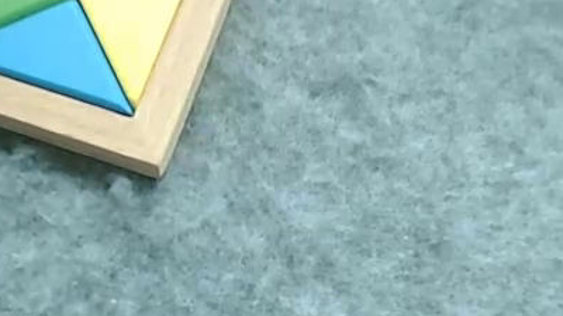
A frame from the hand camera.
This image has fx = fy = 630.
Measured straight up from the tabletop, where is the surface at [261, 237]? It's 0.0cm up.
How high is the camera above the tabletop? It's 14.6cm up.
